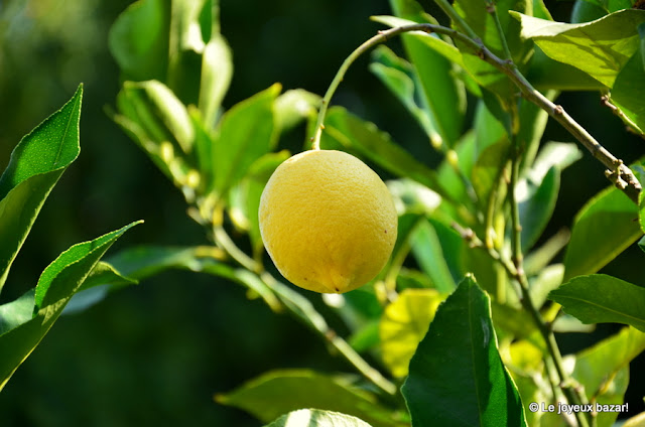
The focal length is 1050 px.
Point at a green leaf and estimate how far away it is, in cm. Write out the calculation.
Pixel: (374, 146)
Endpoints: (326, 120), (444, 192)
Size in the image = sqrt((444 - 326)^2 + (192 - 120)^2) = 138 px
Actual size: about 8.0 cm
Depth = focal length * actual size / size in the image = 1050 * 8.0 / 138 = 60.9 cm
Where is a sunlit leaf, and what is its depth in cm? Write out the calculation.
Pixel: (601, 243)
Endpoints: (566, 280), (626, 196)
Size in the image = sqrt((626 - 566)^2 + (280 - 196)^2) = 103 px
Actual size: about 5.2 cm
Depth = focal length * actual size / size in the image = 1050 * 5.2 / 103 = 53.0 cm
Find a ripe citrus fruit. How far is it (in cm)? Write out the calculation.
Pixel: (328, 221)
Endpoints: (296, 155), (358, 286)
Size in the image = sqrt((358 - 296)^2 + (286 - 155)^2) = 145 px
Actual size: about 6.3 cm
Depth = focal length * actual size / size in the image = 1050 * 6.3 / 145 = 45.6 cm
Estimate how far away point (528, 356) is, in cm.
63.6
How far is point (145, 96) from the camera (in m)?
0.615
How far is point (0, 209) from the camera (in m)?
0.426
